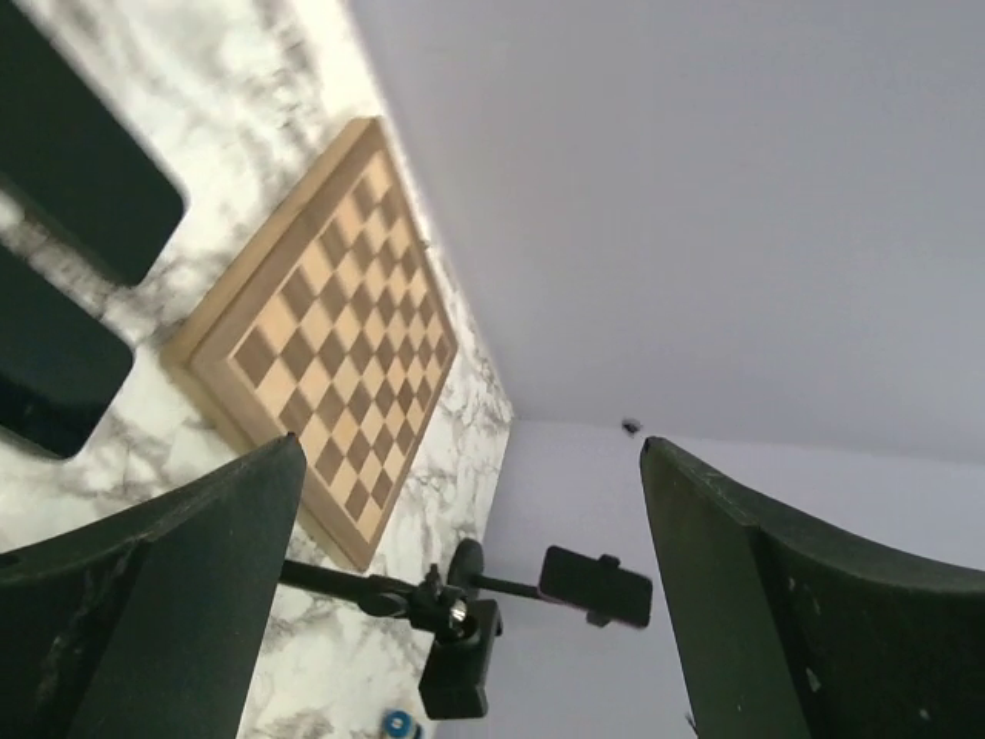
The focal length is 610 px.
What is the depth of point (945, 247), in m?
0.567
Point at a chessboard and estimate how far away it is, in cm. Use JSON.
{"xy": [323, 342], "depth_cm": 45.9}
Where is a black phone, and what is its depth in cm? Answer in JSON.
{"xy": [596, 585], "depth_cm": 76.5}
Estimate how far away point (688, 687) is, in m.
0.114
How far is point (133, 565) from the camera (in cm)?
8.1
